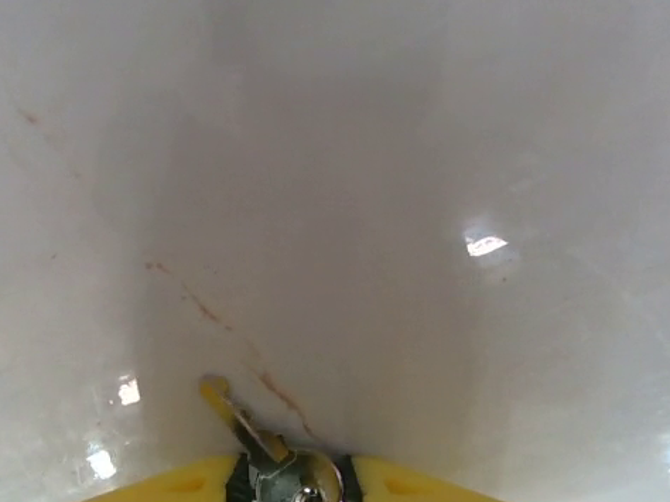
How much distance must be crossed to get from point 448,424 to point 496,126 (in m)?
0.045

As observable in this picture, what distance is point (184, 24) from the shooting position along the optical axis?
2.57 inches

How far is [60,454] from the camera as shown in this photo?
86 millimetres

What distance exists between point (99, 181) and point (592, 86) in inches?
2.46

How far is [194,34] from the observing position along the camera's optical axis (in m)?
0.066

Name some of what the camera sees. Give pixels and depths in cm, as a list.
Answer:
- key [248,429]: 8.4 cm

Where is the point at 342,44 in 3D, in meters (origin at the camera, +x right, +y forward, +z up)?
(0.001, 0.067, 0.024)

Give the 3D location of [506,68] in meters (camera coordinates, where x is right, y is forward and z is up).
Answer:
(0.020, 0.069, 0.021)

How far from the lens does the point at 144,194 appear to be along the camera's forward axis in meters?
0.072

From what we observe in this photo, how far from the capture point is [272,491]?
3.35 inches

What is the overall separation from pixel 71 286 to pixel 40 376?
17 millimetres

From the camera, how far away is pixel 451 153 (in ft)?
0.235

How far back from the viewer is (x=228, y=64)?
67 mm

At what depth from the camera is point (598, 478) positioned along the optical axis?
90mm
